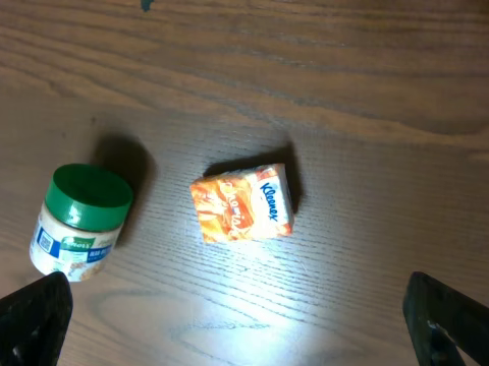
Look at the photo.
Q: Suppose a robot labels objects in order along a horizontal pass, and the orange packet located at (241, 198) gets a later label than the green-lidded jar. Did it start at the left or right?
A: left
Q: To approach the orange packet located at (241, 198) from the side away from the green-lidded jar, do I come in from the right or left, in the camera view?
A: right
